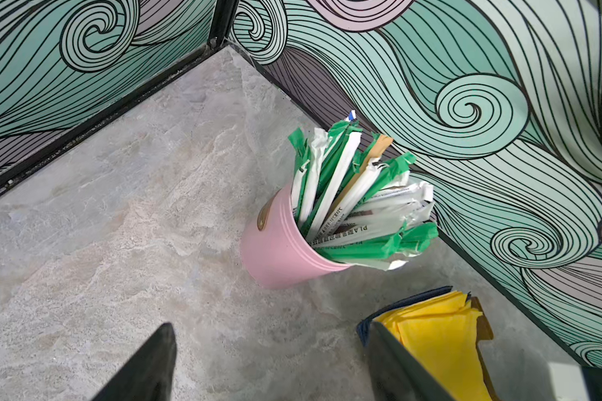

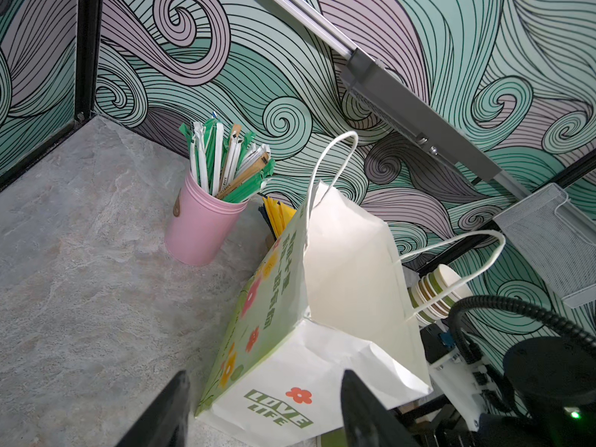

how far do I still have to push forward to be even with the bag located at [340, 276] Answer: 0.263 meters
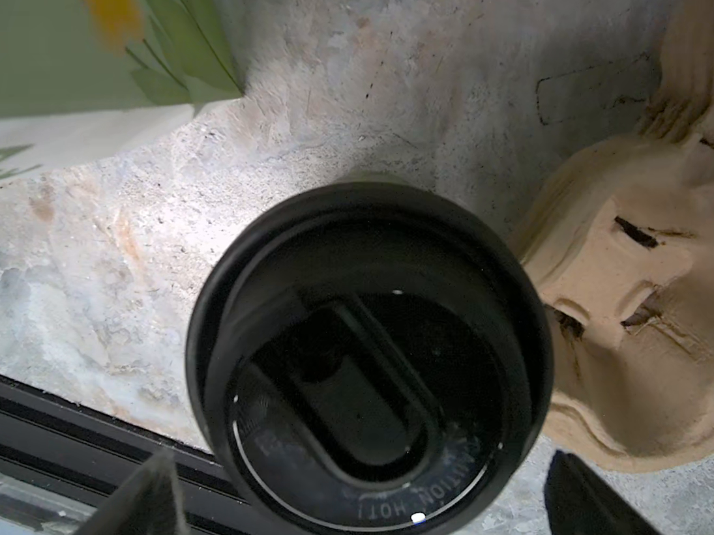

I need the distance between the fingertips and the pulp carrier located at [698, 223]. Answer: 0.141 meters
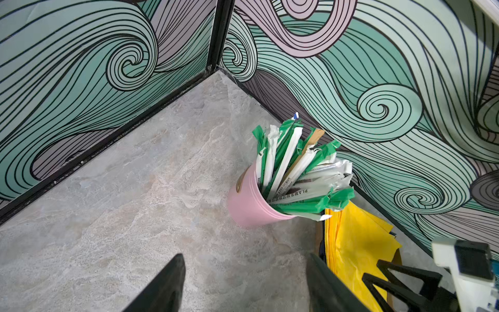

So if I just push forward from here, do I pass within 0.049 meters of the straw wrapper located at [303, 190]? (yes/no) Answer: No
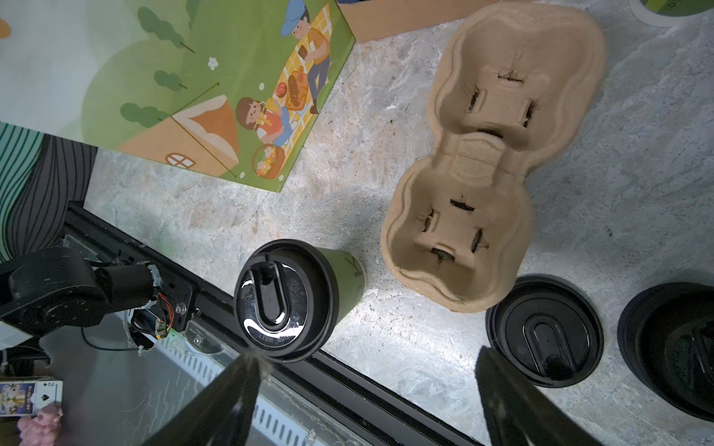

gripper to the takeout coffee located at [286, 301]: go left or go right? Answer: Left
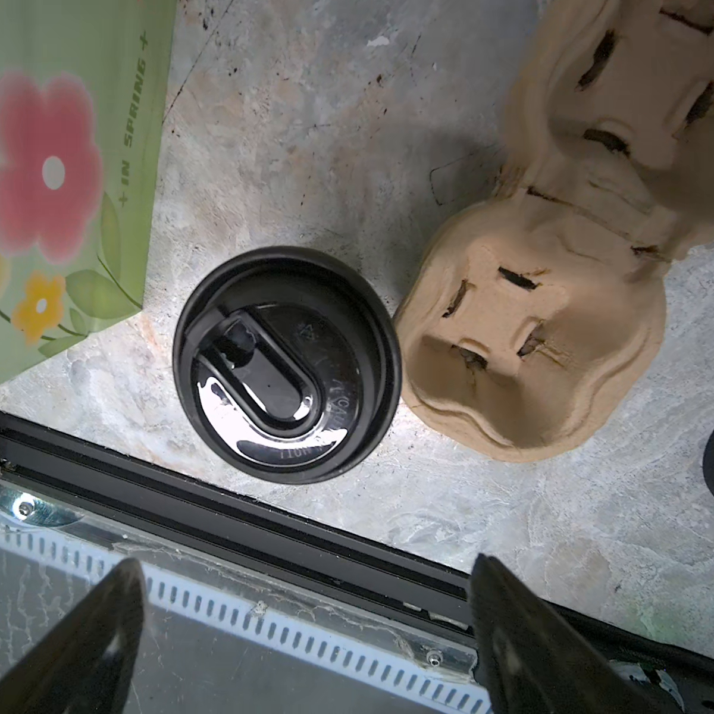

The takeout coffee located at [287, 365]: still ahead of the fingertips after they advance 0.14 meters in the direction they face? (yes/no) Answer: No
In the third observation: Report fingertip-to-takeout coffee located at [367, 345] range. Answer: 0.030 meters
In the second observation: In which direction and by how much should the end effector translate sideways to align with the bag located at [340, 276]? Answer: 0.120 meters to the right
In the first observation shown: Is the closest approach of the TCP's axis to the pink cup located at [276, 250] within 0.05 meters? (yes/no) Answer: No
